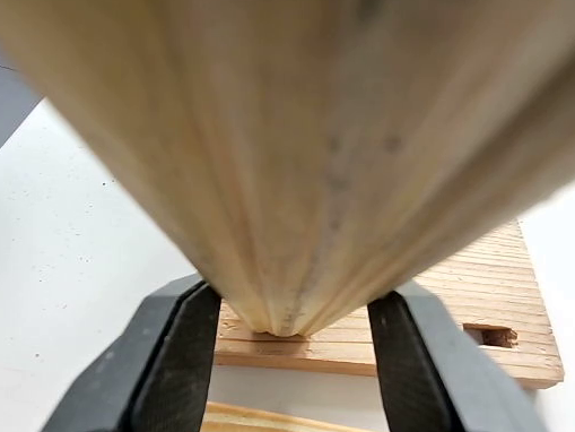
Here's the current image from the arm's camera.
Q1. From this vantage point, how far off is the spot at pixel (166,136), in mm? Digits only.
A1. 43

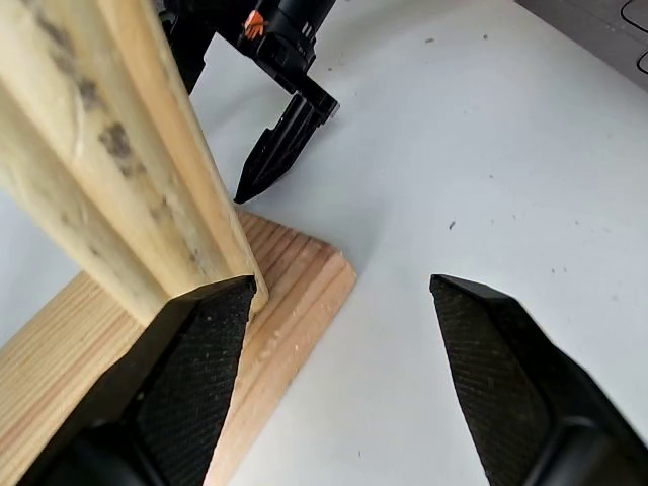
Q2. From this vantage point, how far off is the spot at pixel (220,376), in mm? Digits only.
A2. 76

